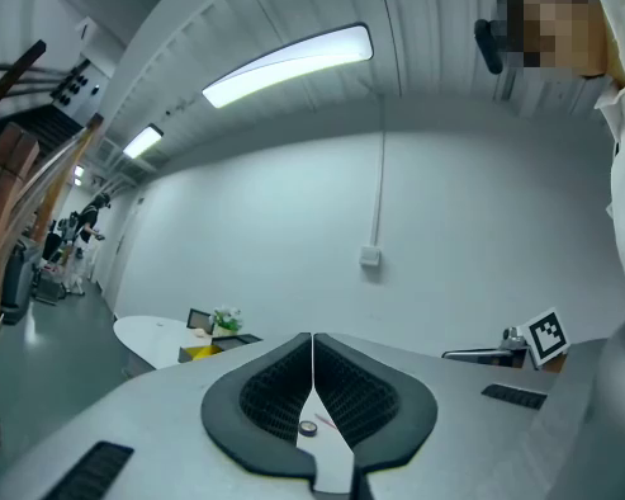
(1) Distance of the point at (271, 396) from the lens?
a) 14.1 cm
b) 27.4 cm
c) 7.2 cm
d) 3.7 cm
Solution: c
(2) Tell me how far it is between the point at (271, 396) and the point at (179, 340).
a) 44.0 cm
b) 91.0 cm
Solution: b
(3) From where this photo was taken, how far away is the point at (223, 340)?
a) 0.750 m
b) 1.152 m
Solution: a
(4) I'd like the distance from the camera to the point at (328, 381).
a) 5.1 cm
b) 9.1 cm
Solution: b
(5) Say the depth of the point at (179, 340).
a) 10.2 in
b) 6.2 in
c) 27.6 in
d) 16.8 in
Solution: c
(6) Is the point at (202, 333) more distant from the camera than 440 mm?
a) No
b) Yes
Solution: b
